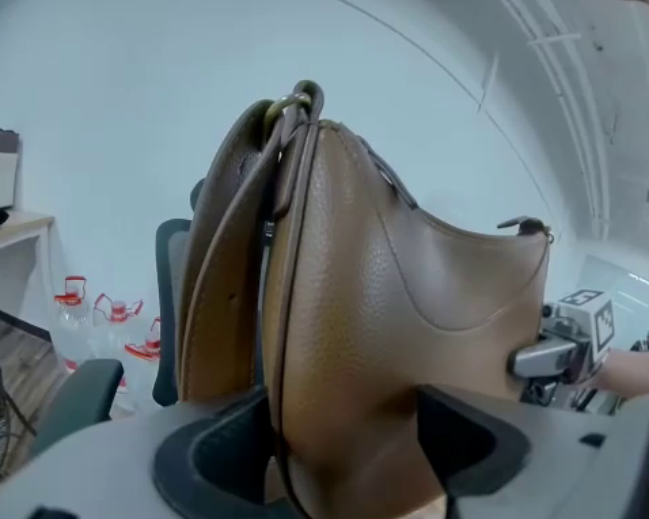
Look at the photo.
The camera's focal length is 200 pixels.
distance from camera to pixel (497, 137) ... 107.5 centimeters
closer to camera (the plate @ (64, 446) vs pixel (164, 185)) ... Plate not found
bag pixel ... (356, 344)
